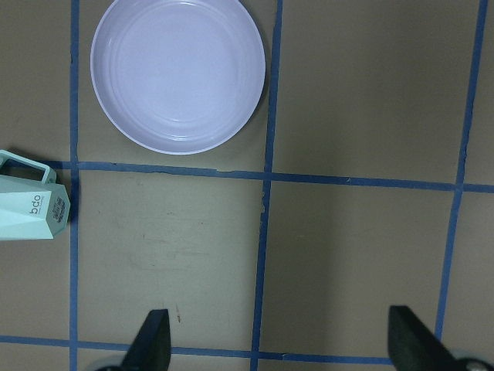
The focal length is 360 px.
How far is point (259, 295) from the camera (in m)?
0.481
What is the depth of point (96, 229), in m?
0.468
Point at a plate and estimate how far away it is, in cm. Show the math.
Pixel: (179, 66)
Endpoints: (92, 77), (264, 77)
Span in the image = 264 − 92 = 172 px
Physical span ≈ 20.0 cm
Depth = focal length × physical span / span in the image = 360 × 20.0 / 172 = 41.9 cm
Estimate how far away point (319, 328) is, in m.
0.489
